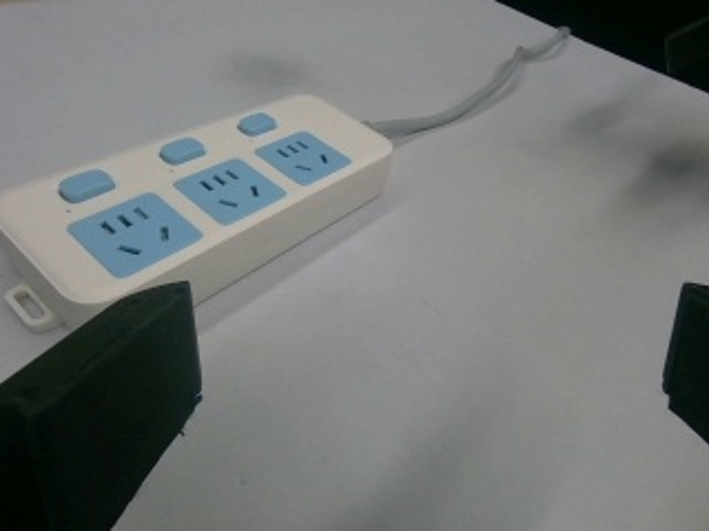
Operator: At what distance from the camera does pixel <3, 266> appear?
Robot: roughly 7.9 inches
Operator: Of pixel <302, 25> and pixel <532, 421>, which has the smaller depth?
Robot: pixel <532, 421>
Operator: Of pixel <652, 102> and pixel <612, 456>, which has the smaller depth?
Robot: pixel <612, 456>
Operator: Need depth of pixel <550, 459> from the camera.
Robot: roughly 6.8 inches
